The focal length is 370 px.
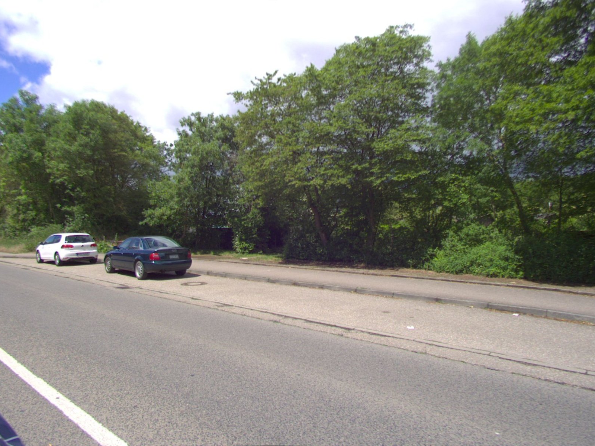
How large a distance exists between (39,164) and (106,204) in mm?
5329

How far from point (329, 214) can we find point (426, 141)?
279 inches

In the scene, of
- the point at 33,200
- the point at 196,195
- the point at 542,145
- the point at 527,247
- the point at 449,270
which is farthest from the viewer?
the point at 33,200

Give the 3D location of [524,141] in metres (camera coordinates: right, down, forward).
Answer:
(8.16, -2.86, 13.87)

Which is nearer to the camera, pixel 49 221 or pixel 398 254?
pixel 398 254

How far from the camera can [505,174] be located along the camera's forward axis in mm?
17185

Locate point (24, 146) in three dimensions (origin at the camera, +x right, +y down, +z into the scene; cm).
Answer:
(-1941, -532, 2526)

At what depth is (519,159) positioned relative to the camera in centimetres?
1598

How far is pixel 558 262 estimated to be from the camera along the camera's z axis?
47.7ft

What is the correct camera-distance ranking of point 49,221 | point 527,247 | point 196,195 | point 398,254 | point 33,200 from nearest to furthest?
point 527,247, point 398,254, point 196,195, point 49,221, point 33,200

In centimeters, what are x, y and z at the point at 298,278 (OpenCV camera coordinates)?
(1, 163, 1115)

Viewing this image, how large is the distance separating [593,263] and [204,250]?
2453 centimetres

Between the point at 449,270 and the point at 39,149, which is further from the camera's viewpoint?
the point at 39,149

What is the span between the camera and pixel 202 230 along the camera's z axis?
30.3m

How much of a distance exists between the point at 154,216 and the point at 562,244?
24.6m

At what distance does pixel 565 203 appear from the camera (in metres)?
15.9

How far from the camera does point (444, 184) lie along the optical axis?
59.9ft

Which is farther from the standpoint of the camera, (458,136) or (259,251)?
(259,251)

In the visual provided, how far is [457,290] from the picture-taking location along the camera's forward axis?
9043 millimetres

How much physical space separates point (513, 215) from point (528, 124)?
6048 millimetres

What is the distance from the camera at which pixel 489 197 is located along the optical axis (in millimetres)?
18206

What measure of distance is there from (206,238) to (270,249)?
5.94m

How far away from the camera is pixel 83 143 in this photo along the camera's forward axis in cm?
2561
